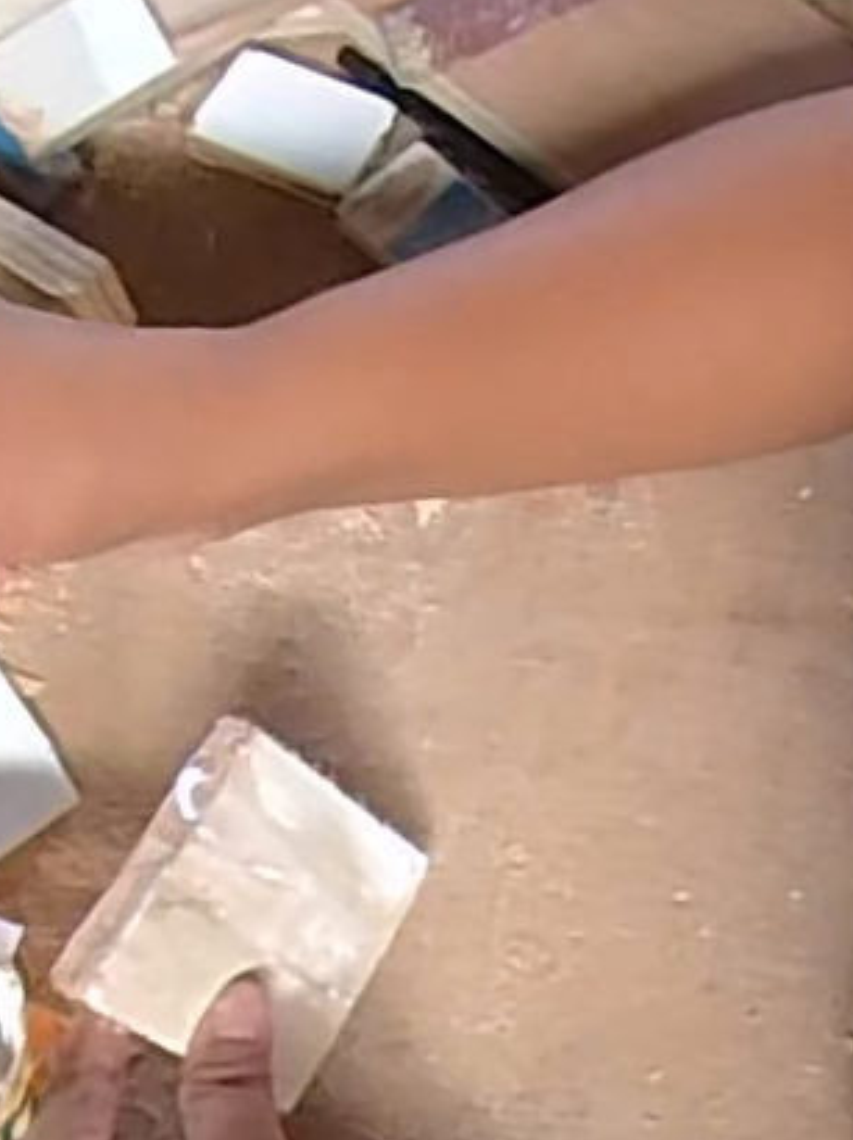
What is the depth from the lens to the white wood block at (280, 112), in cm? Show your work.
Edge pixels: (212, 87), (377, 158)
Real span across the view ~ 5.9 cm
Apparent span = sqrt((377 - 212)**2 + (158 - 87)**2) = 180 px
Focal length ~ 1630 px
Depth = focal length * real span / apparent span = 1630 * 5.9 / 180 = 53.4 cm
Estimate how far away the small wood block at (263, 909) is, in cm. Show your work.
Edge pixels: (328, 777), (164, 1050)
Real span across the view ~ 8.2 cm
Apparent span = sqrt((328 - 164)**2 + (1050 - 777)**2) = 318 px
Depth = focal length * real span / apparent span = 1630 * 8.2 / 318 = 42.0 cm
